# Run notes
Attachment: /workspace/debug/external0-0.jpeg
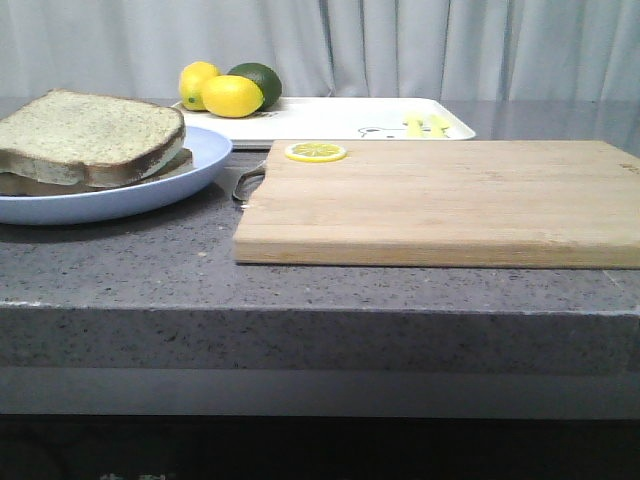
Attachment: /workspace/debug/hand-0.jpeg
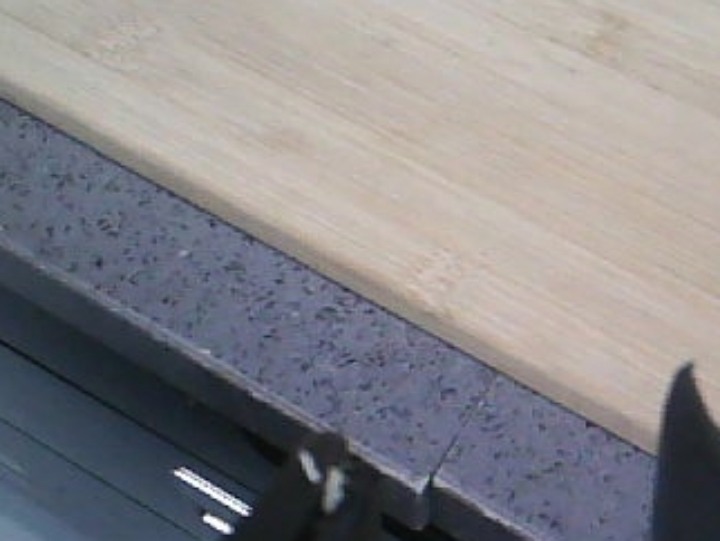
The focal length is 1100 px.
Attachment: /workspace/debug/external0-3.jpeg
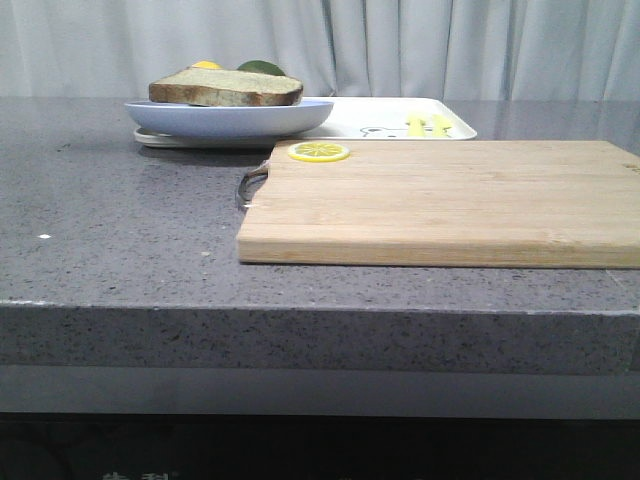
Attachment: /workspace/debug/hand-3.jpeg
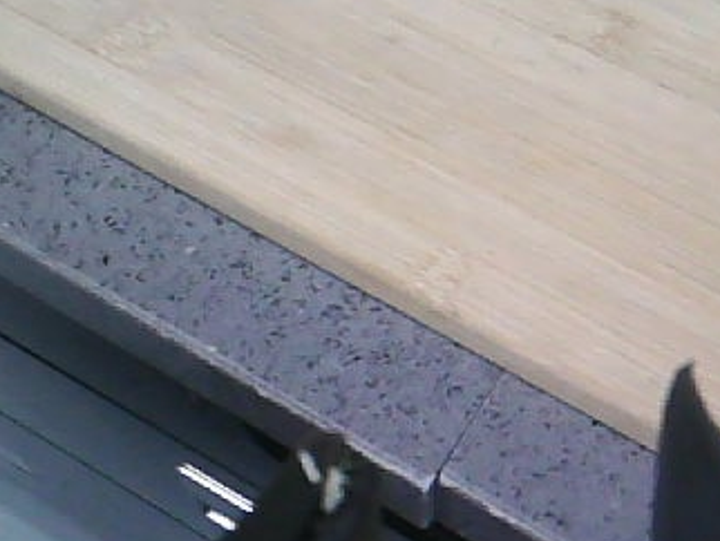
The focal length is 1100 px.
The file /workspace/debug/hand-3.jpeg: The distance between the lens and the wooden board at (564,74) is 0.357 meters.
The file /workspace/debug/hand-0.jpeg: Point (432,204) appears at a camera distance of 0.337 meters.
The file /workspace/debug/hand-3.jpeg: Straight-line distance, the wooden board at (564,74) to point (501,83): 0.021 meters.
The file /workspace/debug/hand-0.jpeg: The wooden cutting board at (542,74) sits 0.359 meters from the camera.
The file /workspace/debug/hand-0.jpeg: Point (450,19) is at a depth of 0.373 meters.
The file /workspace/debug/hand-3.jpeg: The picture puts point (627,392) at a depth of 0.304 meters.
